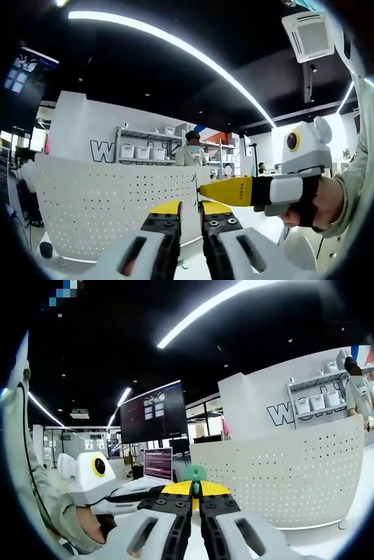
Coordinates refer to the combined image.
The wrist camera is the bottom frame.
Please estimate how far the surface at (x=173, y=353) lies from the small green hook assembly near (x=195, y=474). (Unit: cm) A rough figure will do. 267 cm
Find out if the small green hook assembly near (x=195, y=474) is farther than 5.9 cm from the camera Yes
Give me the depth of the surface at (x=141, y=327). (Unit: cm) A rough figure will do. 143 cm
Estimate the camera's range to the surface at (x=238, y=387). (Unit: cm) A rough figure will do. 279 cm
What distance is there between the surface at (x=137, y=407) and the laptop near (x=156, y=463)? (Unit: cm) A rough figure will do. 44 cm
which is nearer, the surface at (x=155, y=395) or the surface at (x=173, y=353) The surface at (x=155, y=395)
